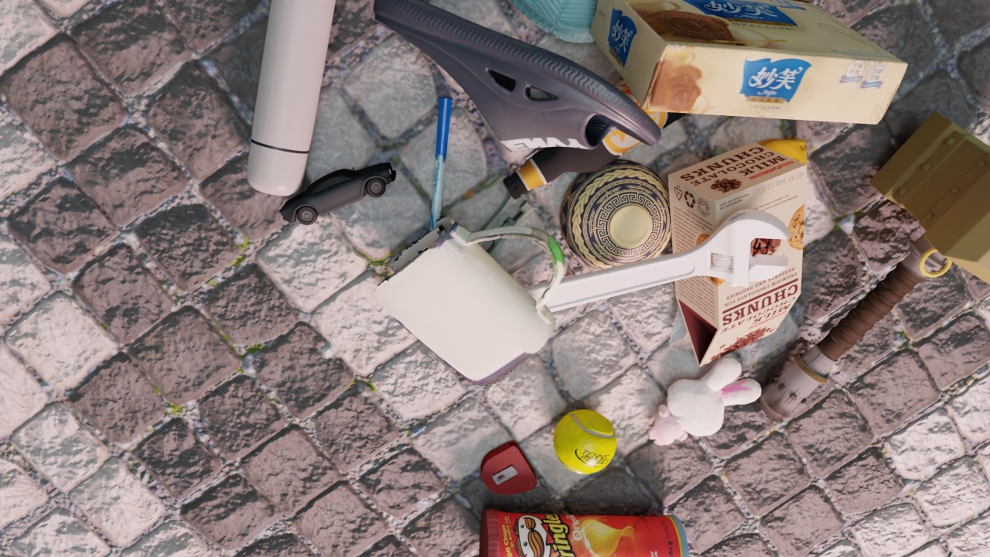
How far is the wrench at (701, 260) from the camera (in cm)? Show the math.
Opposite edges: (549, 310), (786, 226)
True span across the view: about 23.1 cm
Span in the image = sqrt((786 - 549)^2 + (310 - 226)^2) = 251 px
Focal length: about 710 px
Distance from the camera = focal length * true span / span in the image = 710 * 23.1 / 251 = 65.3 cm
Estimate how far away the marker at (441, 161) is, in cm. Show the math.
Opposite edges: (445, 97), (435, 226)
True span across the view: about 12.4 cm
Span in the image = sqrt((445 - 435)^2 + (226 - 97)^2) = 129 px
Distance from the camera = focal length * true span / span in the image = 710 * 12.4 / 129 = 68.2 cm
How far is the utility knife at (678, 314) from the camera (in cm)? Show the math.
Opposite edges: (714, 146), (672, 343)
True span across the view: about 20.5 cm
Span in the image = sqrt((714 - 672)^2 + (343 - 146)^2) = 201 px
Distance from the camera = focal length * true span / span in the image = 710 * 20.5 / 201 = 72.4 cm
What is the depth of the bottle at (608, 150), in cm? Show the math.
Opposite edges: (504, 179), (684, 114)
True span across the view: about 17.8 cm
Span in the image = sqrt((684 - 504)^2 + (179 - 114)^2) = 191 px
Distance from the camera = focal length * true span / span in the image = 710 * 17.8 / 191 = 66.2 cm
